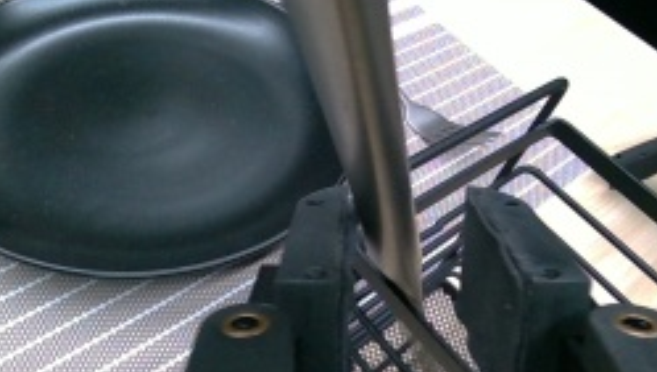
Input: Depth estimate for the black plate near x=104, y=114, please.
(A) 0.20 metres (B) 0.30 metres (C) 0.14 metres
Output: B
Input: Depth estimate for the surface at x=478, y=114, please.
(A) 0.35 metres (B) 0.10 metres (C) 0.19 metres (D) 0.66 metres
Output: A
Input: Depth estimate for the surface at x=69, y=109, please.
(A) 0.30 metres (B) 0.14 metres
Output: A
